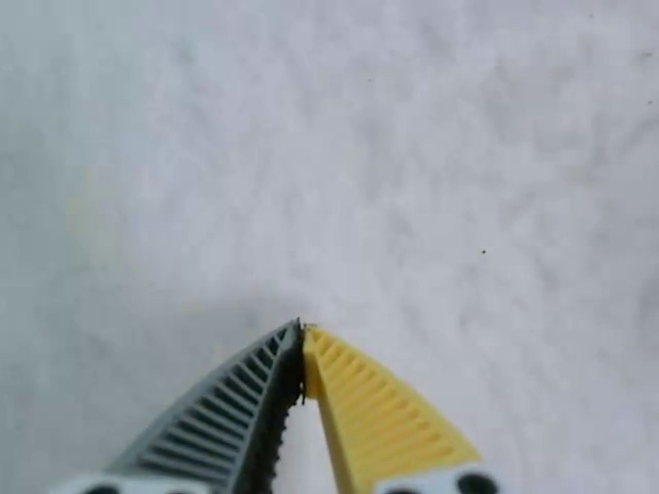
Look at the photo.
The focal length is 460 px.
point 581,22 range from camera: 16.0 centimetres.
point 582,121 ↔ point 478,395 distance: 9.5 centimetres.
depth at point 478,395: 13.7 centimetres.
point 183,468 vs point 582,121 nearer: Point 183,468.
point 78,281 distance from viewpoint: 14.5 centimetres.
3D dist point 78,281 to point 58,412: 3.9 centimetres.
Euclidean point 581,22–point 157,392: 18.5 centimetres.
